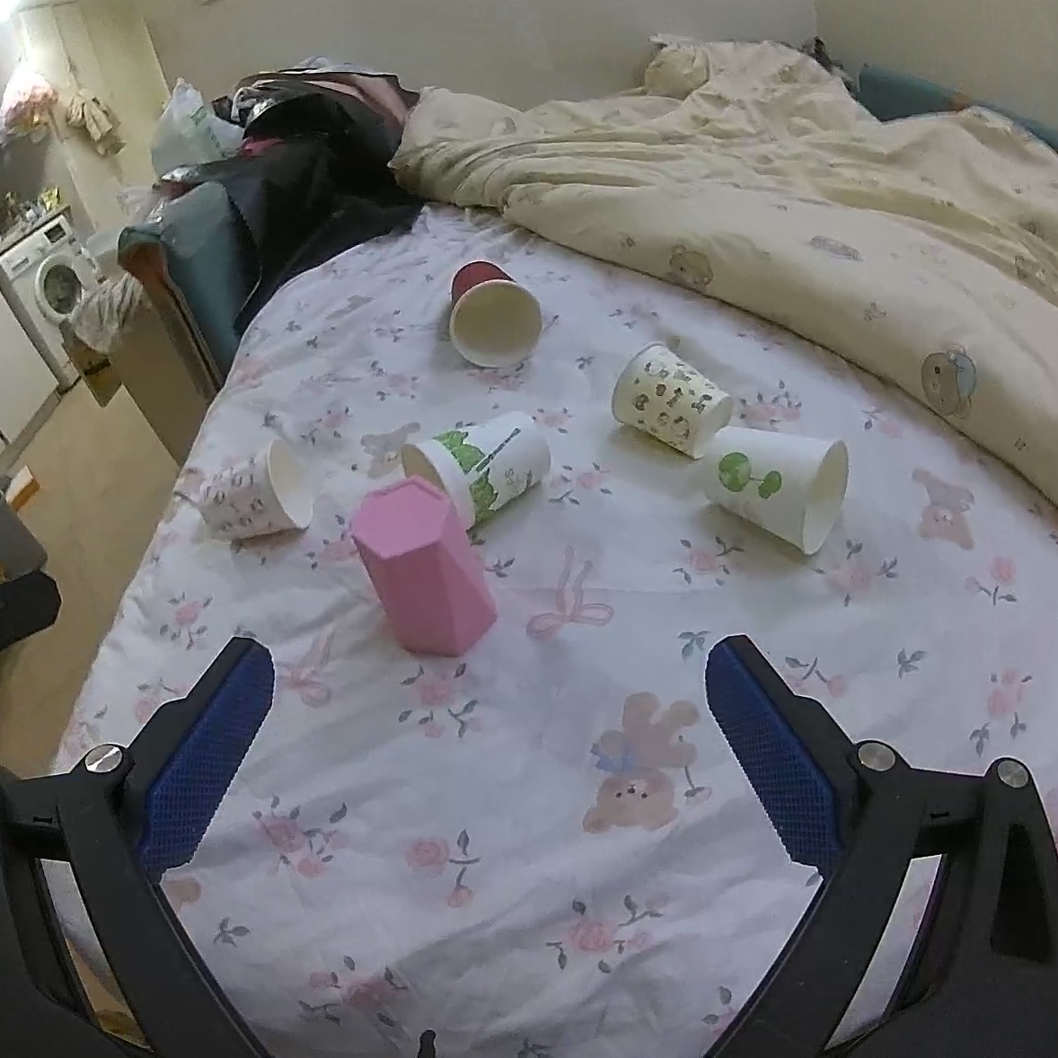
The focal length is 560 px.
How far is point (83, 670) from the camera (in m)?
0.983
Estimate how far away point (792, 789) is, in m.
0.070
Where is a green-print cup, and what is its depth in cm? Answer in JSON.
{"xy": [782, 484], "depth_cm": 28.4}
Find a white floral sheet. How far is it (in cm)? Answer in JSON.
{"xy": [428, 845], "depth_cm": 23.0}
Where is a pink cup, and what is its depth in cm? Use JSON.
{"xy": [428, 577], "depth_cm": 26.8}
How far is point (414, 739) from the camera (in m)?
0.277
